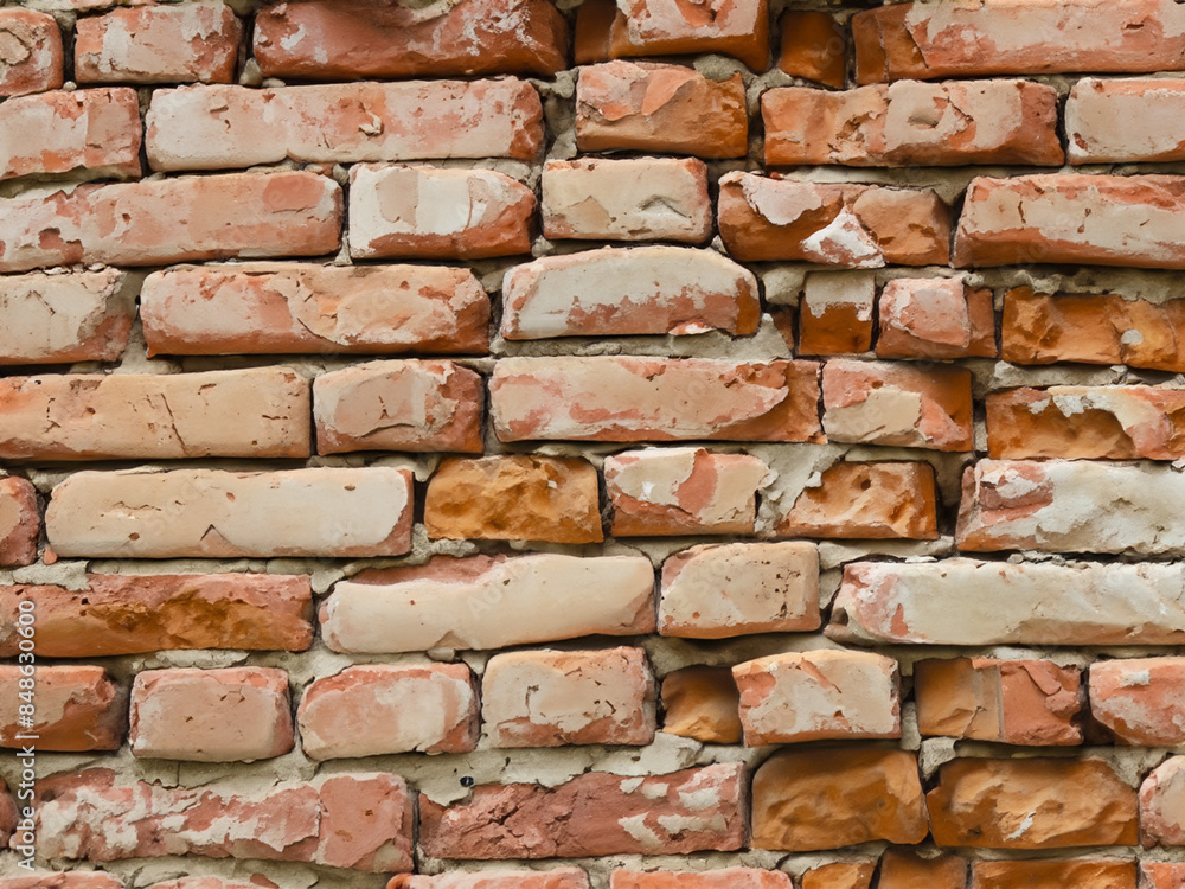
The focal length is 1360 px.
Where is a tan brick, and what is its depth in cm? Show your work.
Position in the image: (340, 132)
Edge pixels: (148, 128), (539, 117)
Size in pixels = sqrt((539 - 148)^2 + (128 - 117)^2) = 391 px
Actual size: about 25.0 cm
Depth = focal length * actual size / size in pixels = 1360 * 25.0 / 391 = 87.0 cm
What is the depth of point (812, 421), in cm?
85.5
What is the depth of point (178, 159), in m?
0.875
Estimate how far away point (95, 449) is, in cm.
86.4
